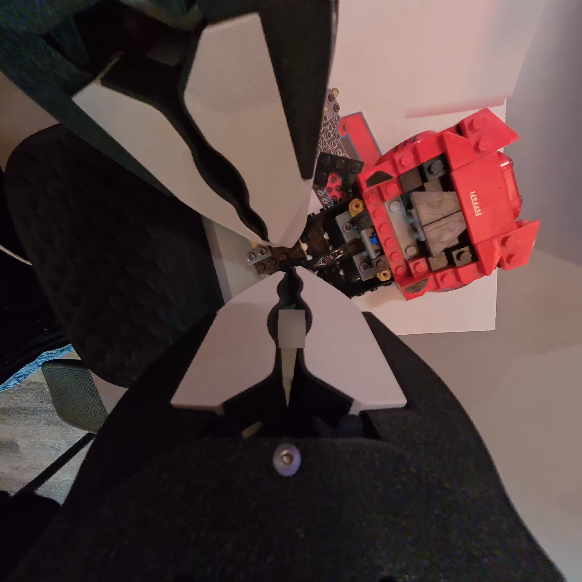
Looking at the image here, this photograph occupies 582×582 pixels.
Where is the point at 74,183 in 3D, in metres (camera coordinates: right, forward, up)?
(-0.131, 0.147, 0.065)

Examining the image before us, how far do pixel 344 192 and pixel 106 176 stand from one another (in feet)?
0.455

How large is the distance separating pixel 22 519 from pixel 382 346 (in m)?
0.347

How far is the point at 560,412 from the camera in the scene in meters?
0.157

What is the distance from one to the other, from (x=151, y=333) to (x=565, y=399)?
0.273 meters

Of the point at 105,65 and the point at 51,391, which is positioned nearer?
the point at 105,65

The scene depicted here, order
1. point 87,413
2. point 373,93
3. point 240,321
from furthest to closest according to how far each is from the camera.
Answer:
point 87,413 > point 373,93 > point 240,321

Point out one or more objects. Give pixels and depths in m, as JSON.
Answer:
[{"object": "car", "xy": [456, 214], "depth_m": 0.105}, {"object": "white sheet", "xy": [441, 315], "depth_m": 0.151}]

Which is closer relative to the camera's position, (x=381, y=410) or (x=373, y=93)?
(x=381, y=410)

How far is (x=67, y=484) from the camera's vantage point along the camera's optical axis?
154.2 centimetres

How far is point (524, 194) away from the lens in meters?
0.125

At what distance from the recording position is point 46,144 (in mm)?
144

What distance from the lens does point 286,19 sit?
0.047m

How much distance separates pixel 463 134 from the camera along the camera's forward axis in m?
0.097

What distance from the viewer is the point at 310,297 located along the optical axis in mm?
104

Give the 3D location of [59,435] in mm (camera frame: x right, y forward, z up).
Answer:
(-1373, 1449, -857)

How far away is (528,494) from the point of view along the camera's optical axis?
0.588ft

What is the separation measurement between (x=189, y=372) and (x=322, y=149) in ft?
0.419
